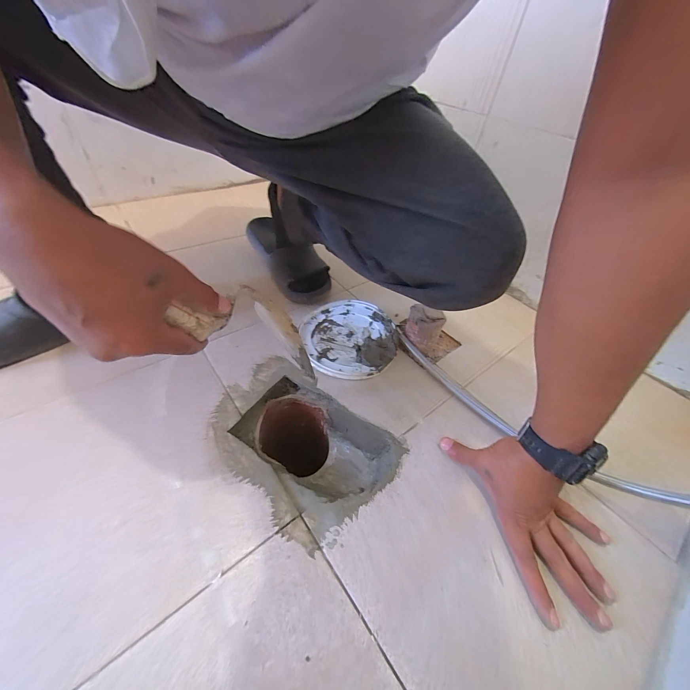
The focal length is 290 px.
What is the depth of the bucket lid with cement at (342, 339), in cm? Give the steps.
Edge pixels: (301, 339), (398, 339)
Physical size ≈ 16.4 cm
Apparent size = 398 - 301 = 97 px
Distance from the camera = focal length * physical size / apparent size = 290 * 16.4 / 97 = 49.0 cm
